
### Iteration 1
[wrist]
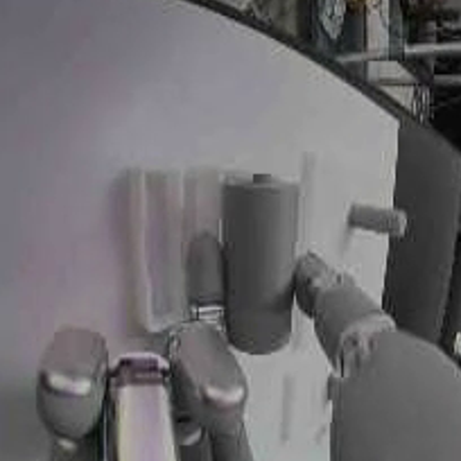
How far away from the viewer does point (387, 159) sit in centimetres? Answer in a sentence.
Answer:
I'd say 27.8 cm.
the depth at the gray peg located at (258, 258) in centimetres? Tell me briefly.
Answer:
12.0 cm.

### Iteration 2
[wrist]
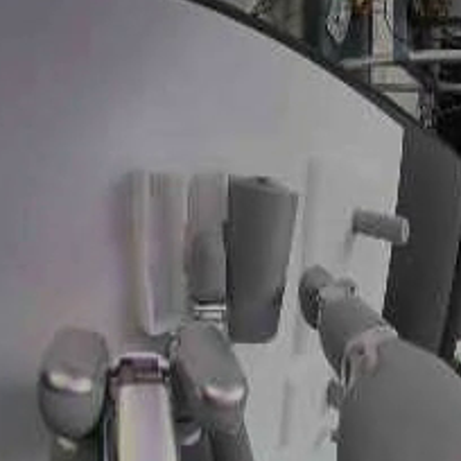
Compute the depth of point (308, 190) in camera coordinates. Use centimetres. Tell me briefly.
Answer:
Depth: 19.4 cm.
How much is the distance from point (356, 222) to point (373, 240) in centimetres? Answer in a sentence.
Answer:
I get 5.4 cm.

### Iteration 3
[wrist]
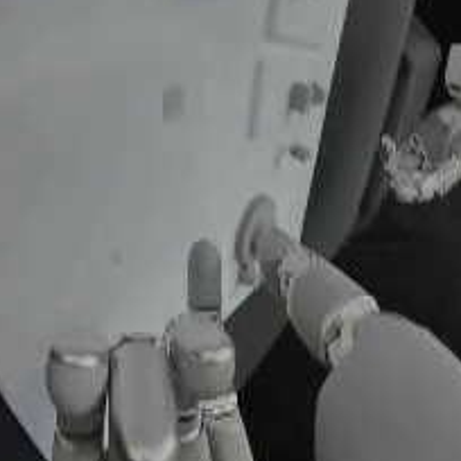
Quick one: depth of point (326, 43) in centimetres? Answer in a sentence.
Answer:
That's 30.4 cm.
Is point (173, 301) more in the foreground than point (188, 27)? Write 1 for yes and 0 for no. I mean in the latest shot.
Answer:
0
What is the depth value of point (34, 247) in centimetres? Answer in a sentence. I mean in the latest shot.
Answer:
It's about 12.3 cm away.
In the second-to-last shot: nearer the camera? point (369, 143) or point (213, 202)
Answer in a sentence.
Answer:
Point (213, 202) is closest.
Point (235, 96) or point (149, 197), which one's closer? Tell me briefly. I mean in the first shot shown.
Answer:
Point (149, 197), it seems.
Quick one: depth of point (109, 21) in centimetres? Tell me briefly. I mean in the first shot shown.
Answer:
Somewhere near 11.5 cm.
